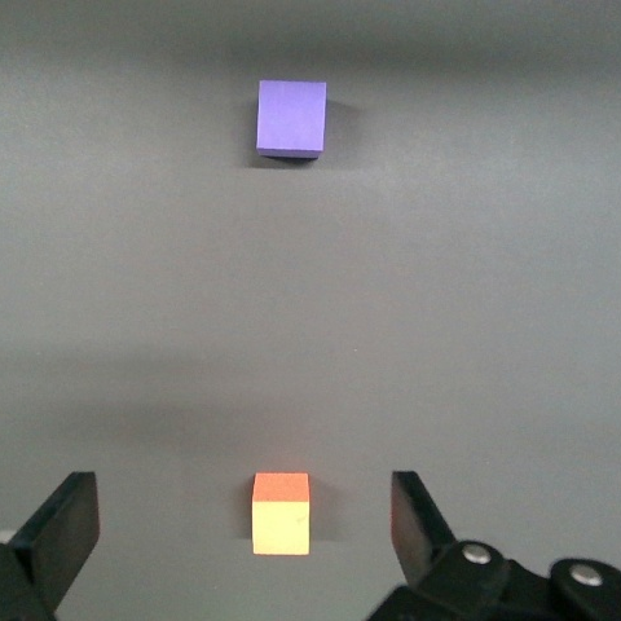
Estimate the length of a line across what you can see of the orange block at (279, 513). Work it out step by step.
Physical size ≈ 5.8 cm
Edge pixels: (252, 513), (308, 513)
Apparent size = 308 − 252 = 56 px
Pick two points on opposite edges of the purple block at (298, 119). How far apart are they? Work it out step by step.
Physical size ≈ 6.0 cm
Edge pixels: (257, 117), (323, 121)
Apparent size = √((323 − 257)² + (121 − 117)²) = 66 px
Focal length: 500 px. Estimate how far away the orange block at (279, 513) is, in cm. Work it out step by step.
Depth = focal length × physical size / apparent size = 500 × 5.8 / 56 = 51.8 cm
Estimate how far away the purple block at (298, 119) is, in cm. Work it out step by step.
Depth = focal length × physical size / apparent size = 500 × 6.0 / 66 = 45.5 cm
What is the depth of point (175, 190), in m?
0.524
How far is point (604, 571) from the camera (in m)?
0.097
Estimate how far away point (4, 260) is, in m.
0.545
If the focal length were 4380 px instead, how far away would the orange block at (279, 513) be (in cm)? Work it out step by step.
Depth = focal length × physical size / apparent size = 4380 × 5.8 / 56 = 453.6 cm
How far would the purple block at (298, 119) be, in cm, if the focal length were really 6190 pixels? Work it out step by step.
Depth = focal length × physical size / apparent size = 6190 × 6.0 / 66 = 562.7 cm
